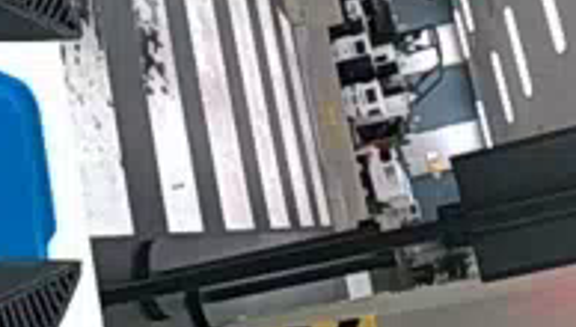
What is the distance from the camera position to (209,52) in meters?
3.815

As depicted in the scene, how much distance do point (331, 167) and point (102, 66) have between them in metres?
5.316

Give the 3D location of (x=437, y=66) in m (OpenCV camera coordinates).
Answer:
(2.241, -1.447, 9.590)

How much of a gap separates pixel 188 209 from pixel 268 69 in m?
2.565

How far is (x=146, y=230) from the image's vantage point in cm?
254.1

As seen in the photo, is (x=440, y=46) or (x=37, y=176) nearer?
(x=37, y=176)

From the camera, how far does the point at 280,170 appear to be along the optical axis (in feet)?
16.263

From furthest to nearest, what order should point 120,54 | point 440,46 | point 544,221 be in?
point 440,46
point 120,54
point 544,221

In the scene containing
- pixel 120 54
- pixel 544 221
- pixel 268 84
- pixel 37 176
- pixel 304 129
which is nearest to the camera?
pixel 37 176

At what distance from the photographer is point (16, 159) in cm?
48.5

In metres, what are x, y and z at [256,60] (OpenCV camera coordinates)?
(-0.241, -0.797, 4.990)

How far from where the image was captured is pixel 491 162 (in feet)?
5.497

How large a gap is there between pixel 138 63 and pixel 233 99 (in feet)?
4.532

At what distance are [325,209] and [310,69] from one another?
1.885 m

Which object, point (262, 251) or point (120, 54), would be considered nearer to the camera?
point (262, 251)

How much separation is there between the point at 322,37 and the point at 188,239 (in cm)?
546.0

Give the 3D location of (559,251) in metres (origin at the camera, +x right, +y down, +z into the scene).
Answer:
(0.693, 0.223, 1.642)

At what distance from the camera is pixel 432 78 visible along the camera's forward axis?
9705mm

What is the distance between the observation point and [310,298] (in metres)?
5.005

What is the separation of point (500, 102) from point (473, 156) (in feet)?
24.385

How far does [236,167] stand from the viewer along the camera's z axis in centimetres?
386.7

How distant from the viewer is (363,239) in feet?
5.326

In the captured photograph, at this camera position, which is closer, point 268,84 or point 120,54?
point 120,54
